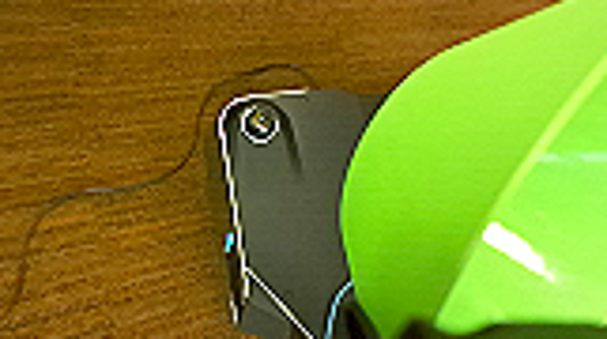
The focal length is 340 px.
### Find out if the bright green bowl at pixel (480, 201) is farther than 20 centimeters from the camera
No

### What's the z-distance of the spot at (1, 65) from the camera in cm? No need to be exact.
It's 72 centimeters away.

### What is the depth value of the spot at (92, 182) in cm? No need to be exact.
69 centimeters.

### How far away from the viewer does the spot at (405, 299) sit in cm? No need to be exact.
12 centimeters from the camera.

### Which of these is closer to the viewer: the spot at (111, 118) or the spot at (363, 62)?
The spot at (111, 118) is nearer the lens.

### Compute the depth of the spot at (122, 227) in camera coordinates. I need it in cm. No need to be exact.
The camera is 70 centimeters from the spot at (122, 227).

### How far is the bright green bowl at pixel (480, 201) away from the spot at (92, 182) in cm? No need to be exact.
Roughly 76 centimeters in a straight line.

